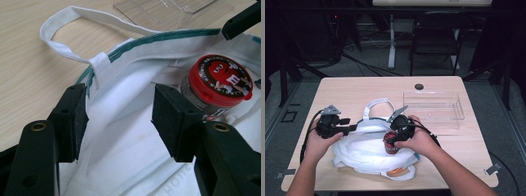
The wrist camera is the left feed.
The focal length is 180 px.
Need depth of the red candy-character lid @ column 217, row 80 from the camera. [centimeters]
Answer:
19.0 cm
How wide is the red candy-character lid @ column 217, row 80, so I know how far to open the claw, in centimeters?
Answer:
6.2 cm
